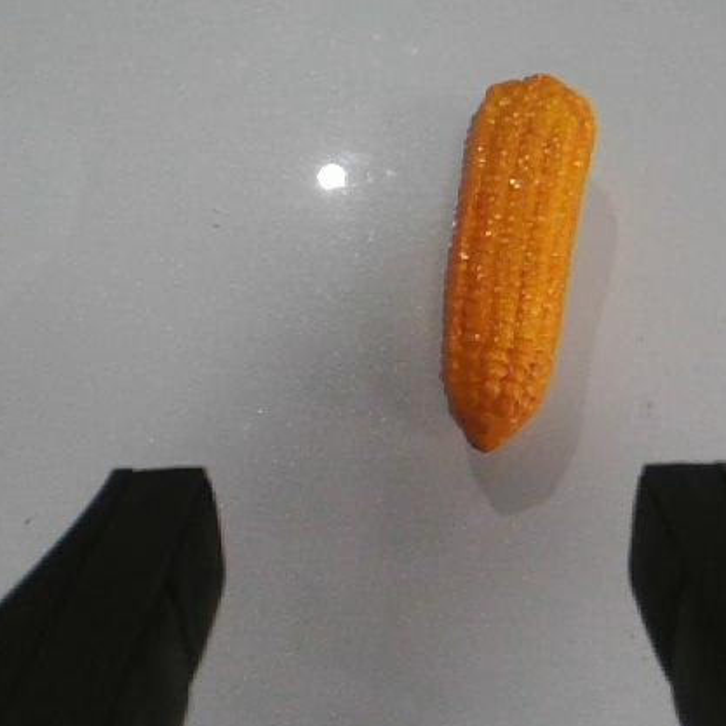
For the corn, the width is 4.1 cm.
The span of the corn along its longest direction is 13.5 cm.
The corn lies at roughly 29.8 cm from the camera.
